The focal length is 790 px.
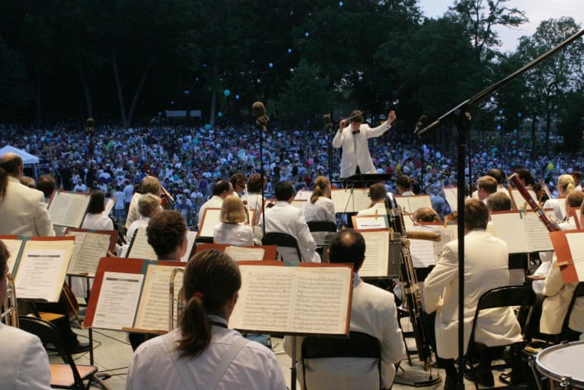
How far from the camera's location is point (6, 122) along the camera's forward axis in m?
51.1

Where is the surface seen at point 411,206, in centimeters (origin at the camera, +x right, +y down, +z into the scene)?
(159, 16, 1042)

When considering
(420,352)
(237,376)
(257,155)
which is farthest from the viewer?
(257,155)

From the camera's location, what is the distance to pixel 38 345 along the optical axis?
3.21 m

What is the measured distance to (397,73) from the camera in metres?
47.1

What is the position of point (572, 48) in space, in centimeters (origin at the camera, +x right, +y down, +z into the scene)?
(1608, -843, 4440)

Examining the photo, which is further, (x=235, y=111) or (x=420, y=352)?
(x=235, y=111)

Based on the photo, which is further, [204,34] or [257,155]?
[204,34]

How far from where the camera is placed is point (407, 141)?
45528mm

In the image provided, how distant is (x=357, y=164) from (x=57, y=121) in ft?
143

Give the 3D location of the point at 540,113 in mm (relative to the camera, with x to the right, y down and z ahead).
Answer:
(14344, -4722, 44568)

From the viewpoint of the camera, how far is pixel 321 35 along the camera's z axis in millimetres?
51651

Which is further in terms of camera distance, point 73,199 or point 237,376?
point 73,199

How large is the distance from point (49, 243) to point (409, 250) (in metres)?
3.17

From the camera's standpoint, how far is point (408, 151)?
3997 cm

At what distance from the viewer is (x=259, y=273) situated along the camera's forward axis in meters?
4.35

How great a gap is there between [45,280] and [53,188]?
20.2 feet

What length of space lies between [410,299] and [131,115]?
5012 cm

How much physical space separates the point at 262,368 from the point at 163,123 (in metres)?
53.4

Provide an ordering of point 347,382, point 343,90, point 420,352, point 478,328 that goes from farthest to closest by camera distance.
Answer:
point 343,90 > point 420,352 > point 478,328 > point 347,382

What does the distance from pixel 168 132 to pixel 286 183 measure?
3840 centimetres

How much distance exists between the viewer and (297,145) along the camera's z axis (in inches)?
1548

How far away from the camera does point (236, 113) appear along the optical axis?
181 feet
